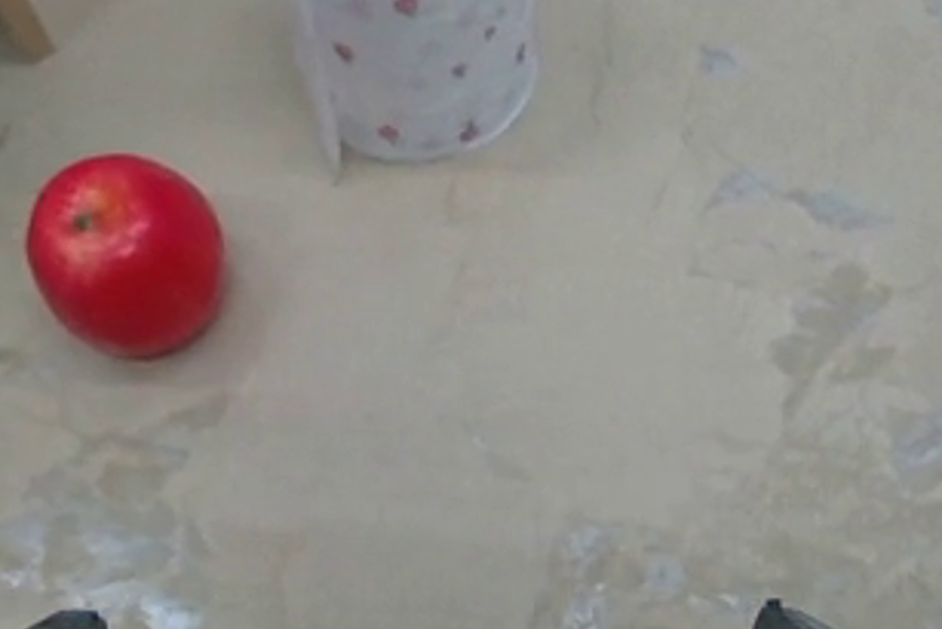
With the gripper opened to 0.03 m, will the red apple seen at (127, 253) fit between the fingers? No.
